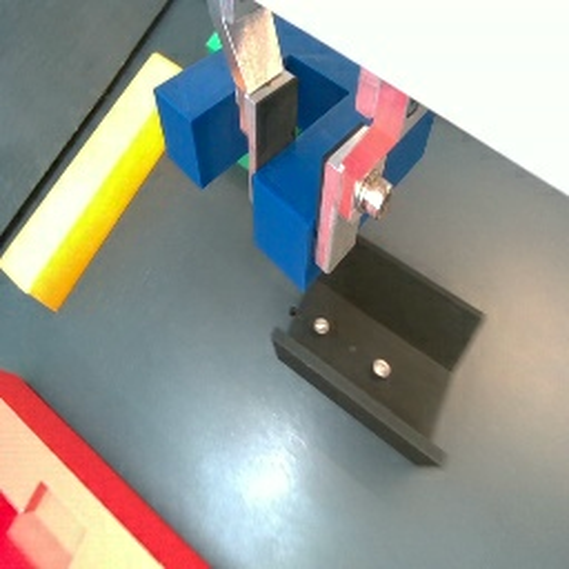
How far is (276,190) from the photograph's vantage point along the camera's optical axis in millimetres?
143

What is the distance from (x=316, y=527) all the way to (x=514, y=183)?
0.894ft

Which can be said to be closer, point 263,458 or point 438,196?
point 263,458

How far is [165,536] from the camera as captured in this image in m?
0.23

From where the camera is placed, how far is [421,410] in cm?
25.1

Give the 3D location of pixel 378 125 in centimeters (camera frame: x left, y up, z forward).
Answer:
(-3.3, 4.0, 11.3)

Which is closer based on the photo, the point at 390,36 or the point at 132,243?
the point at 390,36

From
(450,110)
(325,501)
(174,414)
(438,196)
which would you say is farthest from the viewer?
(438,196)

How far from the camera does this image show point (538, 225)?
0.29m

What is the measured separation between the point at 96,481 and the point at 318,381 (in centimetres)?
15.7

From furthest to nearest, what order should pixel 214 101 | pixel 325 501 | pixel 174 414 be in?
pixel 174 414 → pixel 325 501 → pixel 214 101

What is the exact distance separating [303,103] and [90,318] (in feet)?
0.75

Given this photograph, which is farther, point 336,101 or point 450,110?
point 336,101

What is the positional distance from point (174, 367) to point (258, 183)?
177mm

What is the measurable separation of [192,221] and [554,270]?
1.008 ft

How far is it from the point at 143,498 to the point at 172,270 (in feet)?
0.46

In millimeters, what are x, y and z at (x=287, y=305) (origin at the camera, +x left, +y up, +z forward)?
(-8, -12, 290)

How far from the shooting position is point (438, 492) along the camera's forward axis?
24.2 centimetres

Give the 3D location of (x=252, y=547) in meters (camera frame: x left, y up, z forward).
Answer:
(0.018, -0.137, 0.242)

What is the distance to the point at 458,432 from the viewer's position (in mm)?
251

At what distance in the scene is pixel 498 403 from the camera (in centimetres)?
25.4

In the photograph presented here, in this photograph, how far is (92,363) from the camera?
29.0 centimetres

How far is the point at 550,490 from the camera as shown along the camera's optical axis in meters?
0.24
